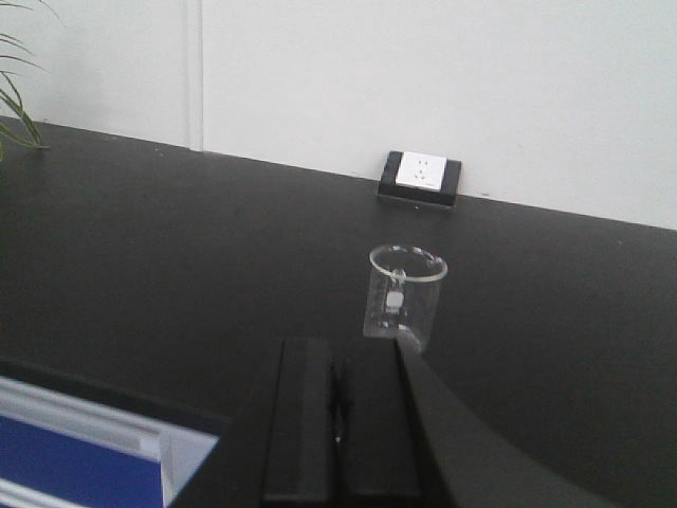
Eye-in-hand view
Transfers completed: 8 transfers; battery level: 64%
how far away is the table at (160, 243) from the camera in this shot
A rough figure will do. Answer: ~712 mm
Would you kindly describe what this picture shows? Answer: A clear, cup-like container stands on a dark tabletop in front of a dark gripper, with a power socket near a white wall, part of a green plant at the left and a blue panel at the lower left.
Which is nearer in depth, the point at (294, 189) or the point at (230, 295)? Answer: the point at (230, 295)
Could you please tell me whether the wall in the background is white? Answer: Yes, the wall in the background is white.
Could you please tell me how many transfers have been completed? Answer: 8 transfers
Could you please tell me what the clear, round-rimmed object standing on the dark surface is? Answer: It looks like a clear glass beaker or cup.
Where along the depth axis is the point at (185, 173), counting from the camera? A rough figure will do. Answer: ~1009 mm
